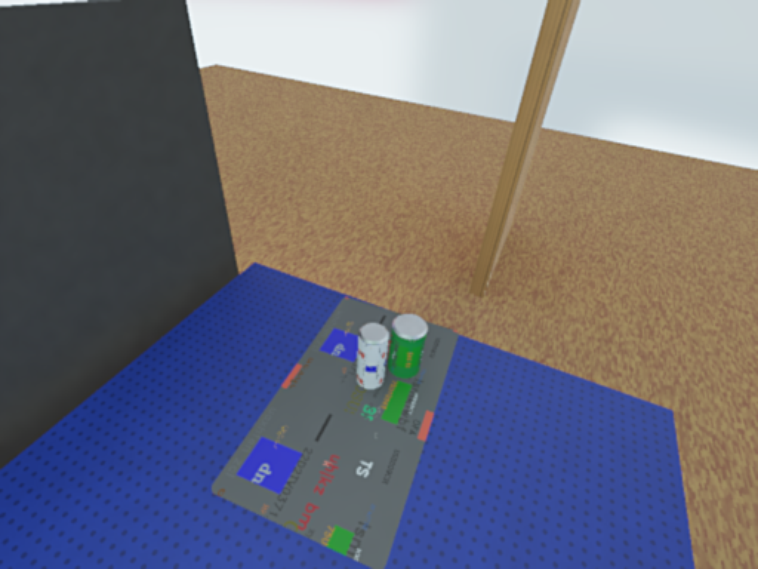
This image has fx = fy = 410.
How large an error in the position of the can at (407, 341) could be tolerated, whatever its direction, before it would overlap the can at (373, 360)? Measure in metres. 0.017
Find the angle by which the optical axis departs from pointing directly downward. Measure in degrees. 51
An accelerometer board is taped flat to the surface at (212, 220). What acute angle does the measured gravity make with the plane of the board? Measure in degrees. 0
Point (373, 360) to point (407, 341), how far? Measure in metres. 0.071
